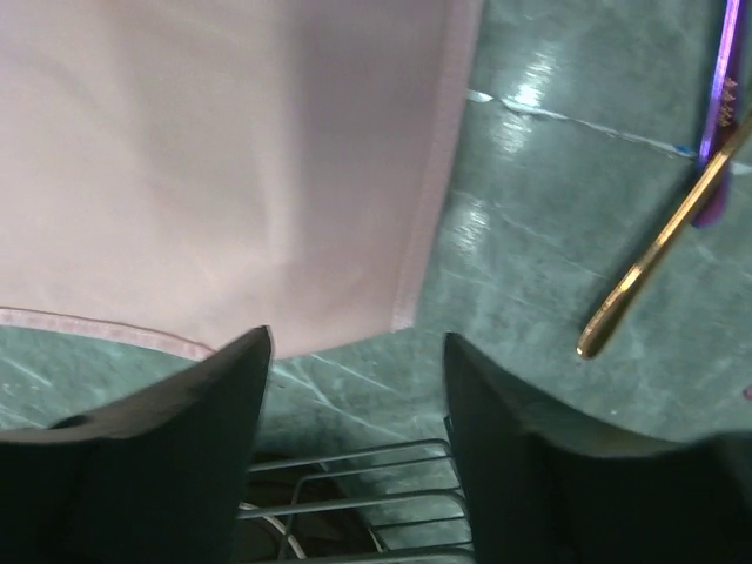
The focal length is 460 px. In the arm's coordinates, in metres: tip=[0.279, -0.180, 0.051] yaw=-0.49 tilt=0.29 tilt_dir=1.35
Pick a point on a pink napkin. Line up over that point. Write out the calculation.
Pink napkin: at (223, 167)
Going straight down, the gripper lands at: (369, 269)
Error right in the image ≈ -0.051 m
Error up in the image ≈ 0.041 m
Image right, in the arm's axes = (cos(yaw), sin(yaw)) = (cos(-0.49), sin(-0.49)) = (0.882, -0.471)
Image up, in the arm's axes = (-sin(yaw), cos(yaw)) = (0.471, 0.882)
Move = error right * image right + error up * image up = -0.051 * (0.882, -0.471) + 0.041 * (0.471, 0.882) = (-0.026, 0.060) m
Target = tip + move = (0.279, -0.180) + (-0.026, 0.060) = (0.253, -0.120) m
Length of the move = sqrt((-0.026)^2 + 0.060^2) = 0.065 m
Lined up to begin with (within 0.02 m)? 0.065 >= 0.02, so no
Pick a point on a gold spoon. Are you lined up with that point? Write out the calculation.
Gold spoon: at (599, 329)
Going straight down, the gripper lands at: (369, 269)
Error right in the image ≈ 0.093 m
Error up in the image ≈ -0.019 m
Image right, in the arm's axes = (cos(yaw), sin(yaw)) = (cos(-0.49), sin(-0.49)) = (0.882, -0.471)
Image up, in the arm's axes = (-sin(yaw), cos(yaw)) = (0.471, 0.882)
Move = error right * image right + error up * image up = 0.093 * (0.882, -0.471) + (-0.019) * (0.471, 0.882) = (0.073, -0.061) m
Target = tip + move = (0.279, -0.180) + (0.073, -0.061) = (0.352, -0.241) m
Length of the move = sqrt(0.073^2 + (-0.061)^2) = 0.095 m
Lined up (within 0.02 m)? 0.095 >= 0.02, so no
